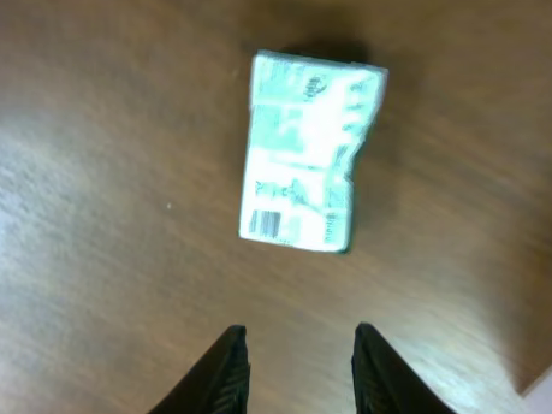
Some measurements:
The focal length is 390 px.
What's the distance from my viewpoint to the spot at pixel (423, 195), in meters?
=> 0.203
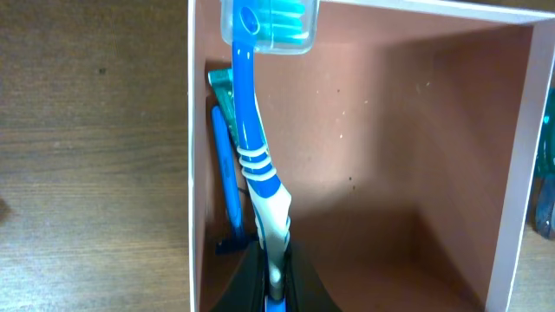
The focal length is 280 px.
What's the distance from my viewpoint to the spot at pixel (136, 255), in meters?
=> 0.221
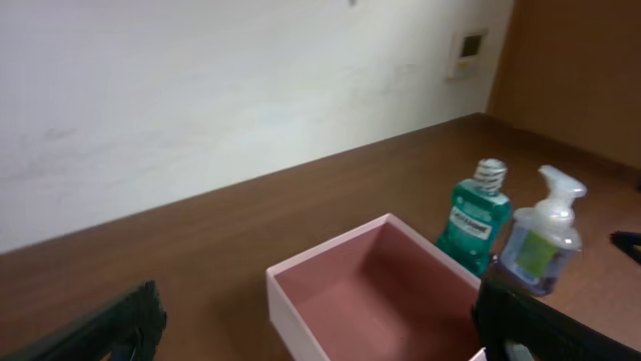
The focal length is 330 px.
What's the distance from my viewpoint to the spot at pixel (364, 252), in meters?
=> 0.463
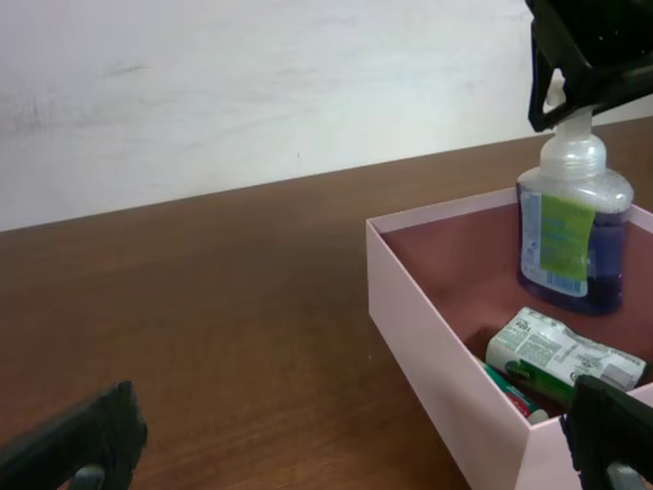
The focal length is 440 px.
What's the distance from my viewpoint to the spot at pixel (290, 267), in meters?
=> 0.454
